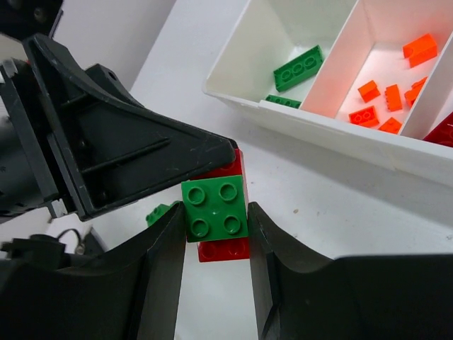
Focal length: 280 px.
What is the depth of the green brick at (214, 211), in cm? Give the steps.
Real size ~ 3.0 cm
Edges: (211, 178), (217, 239)
Apparent size = sqrt((217 - 211)**2 + (239 - 178)**2) = 61 px
Distance = focal length * real size / apparent size = 280 * 3.0 / 61 = 13.8 cm
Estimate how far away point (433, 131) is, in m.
0.208
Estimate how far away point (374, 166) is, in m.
0.261
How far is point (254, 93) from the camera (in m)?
0.359
